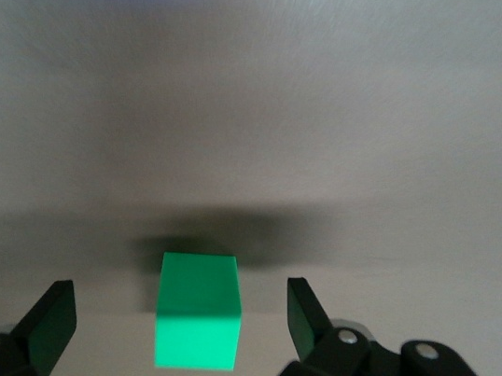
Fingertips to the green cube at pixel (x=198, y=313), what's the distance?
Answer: 2.3 centimeters
